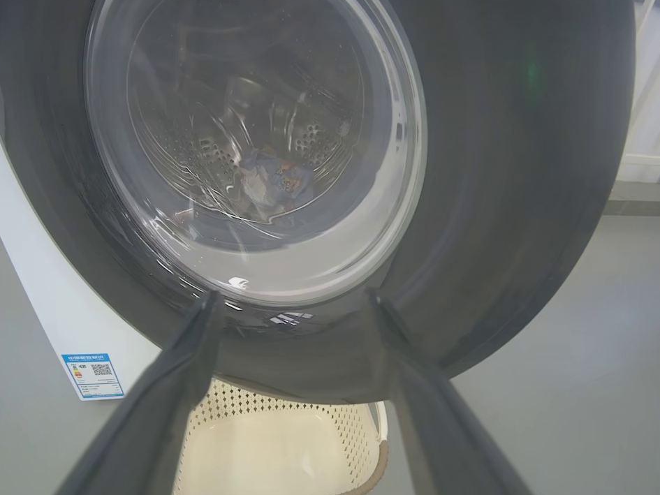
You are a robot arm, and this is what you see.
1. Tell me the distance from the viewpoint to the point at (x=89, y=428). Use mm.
502 mm
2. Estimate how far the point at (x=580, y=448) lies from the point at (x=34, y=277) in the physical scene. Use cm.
83.3 cm
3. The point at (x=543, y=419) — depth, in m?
0.606 m
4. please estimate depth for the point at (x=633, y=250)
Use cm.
119.2 cm
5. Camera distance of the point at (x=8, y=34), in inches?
9.2 in
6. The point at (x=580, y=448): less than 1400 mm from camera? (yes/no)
yes
